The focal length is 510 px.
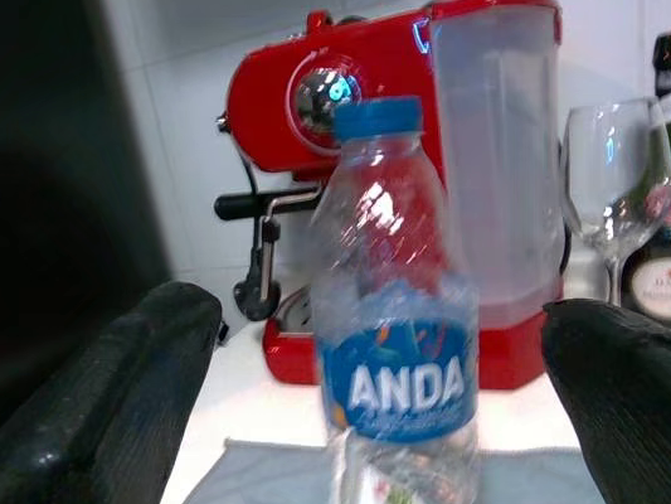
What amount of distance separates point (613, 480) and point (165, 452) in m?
0.069

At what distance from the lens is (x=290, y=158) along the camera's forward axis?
1.276 feet

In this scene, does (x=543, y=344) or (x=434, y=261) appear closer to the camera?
(x=543, y=344)

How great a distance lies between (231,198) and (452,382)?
39.4 cm

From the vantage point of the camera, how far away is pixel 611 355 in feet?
0.252

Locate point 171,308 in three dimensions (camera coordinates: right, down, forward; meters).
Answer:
(-0.026, 0.009, 0.083)

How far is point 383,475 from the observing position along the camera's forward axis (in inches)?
6.13

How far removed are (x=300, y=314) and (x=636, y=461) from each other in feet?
1.420

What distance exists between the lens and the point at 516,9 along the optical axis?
321 mm

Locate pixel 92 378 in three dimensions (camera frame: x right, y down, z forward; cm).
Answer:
(-3.0, 1.6, 6.3)

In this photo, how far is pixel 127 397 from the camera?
64mm

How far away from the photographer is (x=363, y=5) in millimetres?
547

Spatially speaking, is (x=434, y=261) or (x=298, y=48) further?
(x=298, y=48)

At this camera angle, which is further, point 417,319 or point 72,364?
point 417,319

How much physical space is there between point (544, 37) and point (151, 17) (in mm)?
511

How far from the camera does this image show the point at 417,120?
17.5 centimetres

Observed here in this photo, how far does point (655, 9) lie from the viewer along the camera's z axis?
44.4 centimetres
